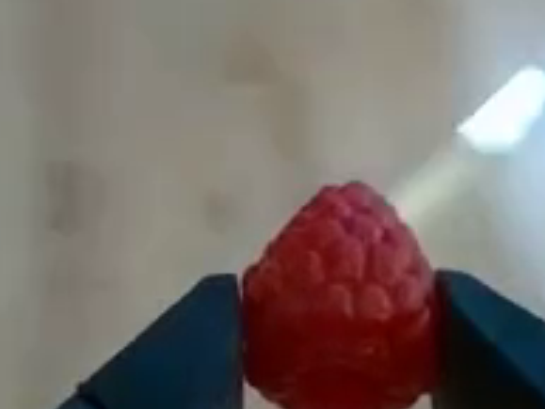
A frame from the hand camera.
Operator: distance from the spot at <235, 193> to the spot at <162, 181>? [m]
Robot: 0.033 m.
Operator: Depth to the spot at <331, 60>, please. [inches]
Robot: 17.9 in.
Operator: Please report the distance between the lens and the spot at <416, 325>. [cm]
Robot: 9.9 cm.
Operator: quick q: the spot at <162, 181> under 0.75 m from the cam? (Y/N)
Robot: Y.
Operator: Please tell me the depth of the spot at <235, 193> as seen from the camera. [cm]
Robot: 39.7 cm.
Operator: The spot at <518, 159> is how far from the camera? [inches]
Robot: 18.7 in.
